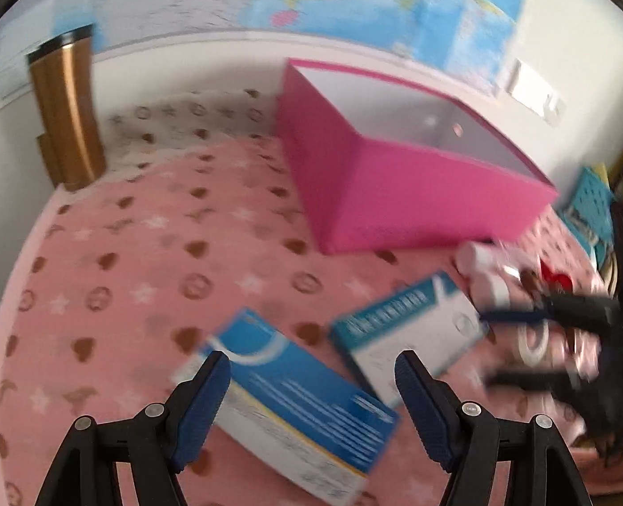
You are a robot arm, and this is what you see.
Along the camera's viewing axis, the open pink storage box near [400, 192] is 17.8 centimetres out.
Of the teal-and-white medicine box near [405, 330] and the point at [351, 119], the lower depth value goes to the teal-and-white medicine box near [405, 330].
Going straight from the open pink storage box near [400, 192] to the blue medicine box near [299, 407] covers 14.7 centimetres.
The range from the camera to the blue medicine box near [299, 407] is 11.5 centimetres.
